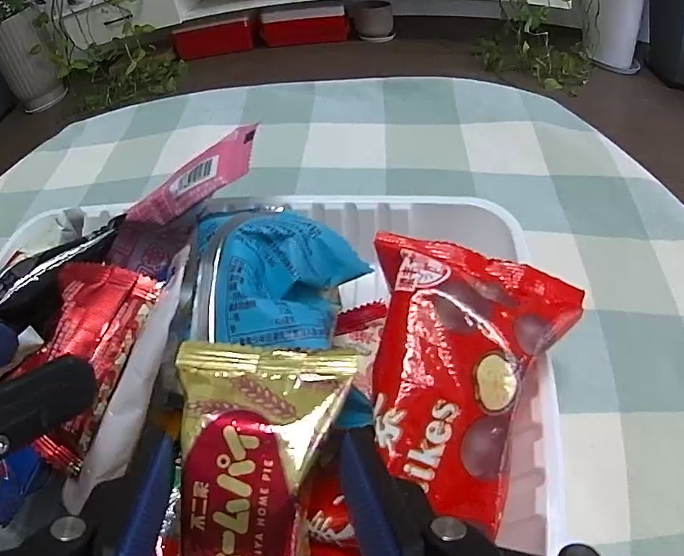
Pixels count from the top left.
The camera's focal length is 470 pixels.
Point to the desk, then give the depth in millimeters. (636, 221), 232 millimetres
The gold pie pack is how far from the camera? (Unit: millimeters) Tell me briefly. Looks like 102 millimetres.
